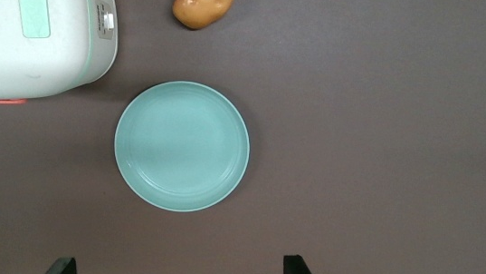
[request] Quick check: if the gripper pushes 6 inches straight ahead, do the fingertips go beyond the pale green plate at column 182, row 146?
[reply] No.
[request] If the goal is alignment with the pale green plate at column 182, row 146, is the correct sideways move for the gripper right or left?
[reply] Left.
